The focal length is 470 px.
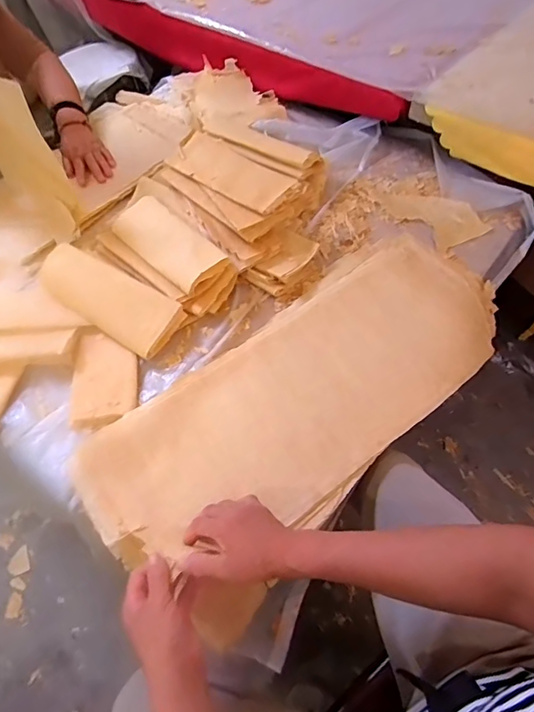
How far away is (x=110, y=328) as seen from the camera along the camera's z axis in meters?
0.79

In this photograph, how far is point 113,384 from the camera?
29.09 inches

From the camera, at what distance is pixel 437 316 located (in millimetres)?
781

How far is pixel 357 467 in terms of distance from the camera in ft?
2.13

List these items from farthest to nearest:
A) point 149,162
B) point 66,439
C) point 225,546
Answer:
1. point 149,162
2. point 66,439
3. point 225,546

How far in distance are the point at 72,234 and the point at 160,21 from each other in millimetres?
817

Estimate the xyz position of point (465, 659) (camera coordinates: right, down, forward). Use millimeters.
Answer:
(210, 322, 494)

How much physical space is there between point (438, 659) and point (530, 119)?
963 millimetres

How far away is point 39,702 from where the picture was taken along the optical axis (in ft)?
3.06

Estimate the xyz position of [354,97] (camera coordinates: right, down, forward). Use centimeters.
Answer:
(19.6, -58.1, 104.8)

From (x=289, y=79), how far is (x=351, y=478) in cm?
97.4

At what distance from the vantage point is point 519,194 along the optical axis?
2.879 feet

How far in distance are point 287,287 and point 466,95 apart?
607 mm

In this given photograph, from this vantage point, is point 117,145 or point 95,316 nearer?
point 95,316

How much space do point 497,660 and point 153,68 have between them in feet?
5.86

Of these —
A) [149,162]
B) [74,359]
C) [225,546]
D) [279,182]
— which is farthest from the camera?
[149,162]

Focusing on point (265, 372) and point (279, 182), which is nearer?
point (265, 372)

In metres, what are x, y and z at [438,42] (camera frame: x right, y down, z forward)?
(0.398, -0.729, 1.086)

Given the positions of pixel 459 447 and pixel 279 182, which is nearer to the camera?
pixel 279 182

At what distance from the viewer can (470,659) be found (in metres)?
0.49

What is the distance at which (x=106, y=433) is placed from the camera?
669mm

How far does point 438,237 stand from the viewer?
0.89 meters

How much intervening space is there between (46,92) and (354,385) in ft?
3.52
